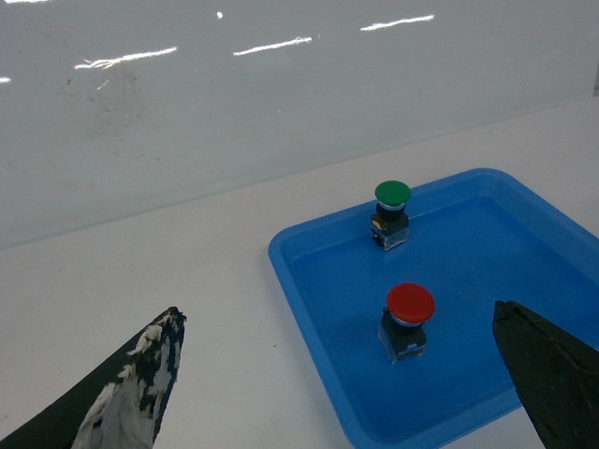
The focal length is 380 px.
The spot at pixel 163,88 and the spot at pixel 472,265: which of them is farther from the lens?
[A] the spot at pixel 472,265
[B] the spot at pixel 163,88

[B] the spot at pixel 163,88

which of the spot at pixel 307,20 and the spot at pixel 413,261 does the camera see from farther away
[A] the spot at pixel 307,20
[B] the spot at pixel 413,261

[A] the spot at pixel 307,20

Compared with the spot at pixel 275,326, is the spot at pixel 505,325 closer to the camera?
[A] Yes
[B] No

[A] Yes

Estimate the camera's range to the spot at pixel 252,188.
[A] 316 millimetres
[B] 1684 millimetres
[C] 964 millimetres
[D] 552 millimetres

[D] 552 millimetres

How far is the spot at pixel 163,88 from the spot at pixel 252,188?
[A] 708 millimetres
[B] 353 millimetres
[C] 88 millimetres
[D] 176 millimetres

[D] 176 millimetres

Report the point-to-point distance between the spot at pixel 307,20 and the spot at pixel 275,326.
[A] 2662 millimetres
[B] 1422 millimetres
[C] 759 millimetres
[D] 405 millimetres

[D] 405 millimetres

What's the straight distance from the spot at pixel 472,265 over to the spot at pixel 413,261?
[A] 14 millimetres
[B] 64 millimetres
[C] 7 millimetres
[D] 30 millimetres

[B] 64 millimetres

